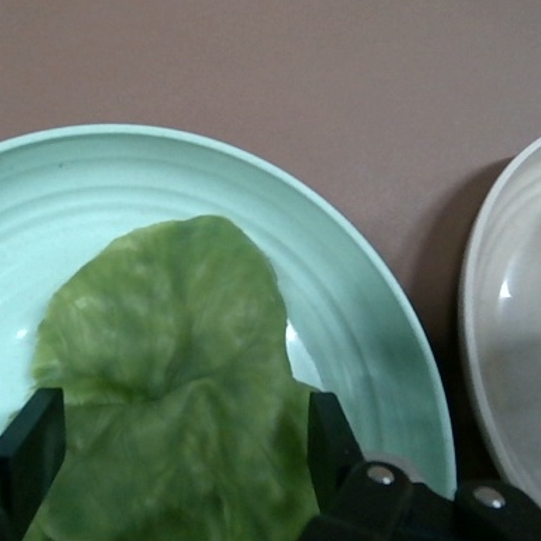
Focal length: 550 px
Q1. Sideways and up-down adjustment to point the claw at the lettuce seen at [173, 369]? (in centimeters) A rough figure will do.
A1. 0 cm to the left; 2 cm up.

